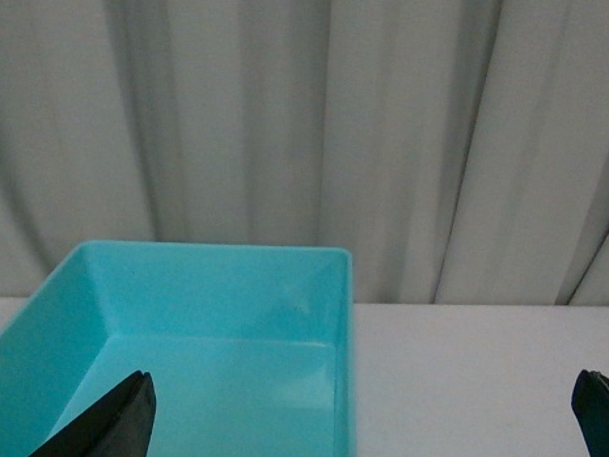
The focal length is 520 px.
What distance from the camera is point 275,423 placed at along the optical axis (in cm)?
40.7

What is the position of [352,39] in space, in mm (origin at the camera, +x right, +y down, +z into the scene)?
(38, -146, 415)

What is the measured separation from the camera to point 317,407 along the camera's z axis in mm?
421

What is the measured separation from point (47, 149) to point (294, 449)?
343 millimetres

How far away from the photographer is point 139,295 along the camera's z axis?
48.4 cm

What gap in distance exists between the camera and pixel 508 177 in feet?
1.532

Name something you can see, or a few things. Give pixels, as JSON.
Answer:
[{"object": "turquoise bin", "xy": [342, 337]}]

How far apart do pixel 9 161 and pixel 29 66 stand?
0.319 feet

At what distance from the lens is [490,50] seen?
43.1 centimetres

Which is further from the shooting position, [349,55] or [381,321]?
[381,321]

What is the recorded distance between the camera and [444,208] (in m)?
0.496

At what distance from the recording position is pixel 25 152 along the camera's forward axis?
48.7 cm

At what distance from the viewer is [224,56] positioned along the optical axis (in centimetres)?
42.5

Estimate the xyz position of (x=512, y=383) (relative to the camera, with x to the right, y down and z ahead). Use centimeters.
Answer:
(18.7, 13.9, 45.7)

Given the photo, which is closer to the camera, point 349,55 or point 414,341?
point 349,55

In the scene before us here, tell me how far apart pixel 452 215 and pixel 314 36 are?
0.207 m

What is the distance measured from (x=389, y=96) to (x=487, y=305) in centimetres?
26.0
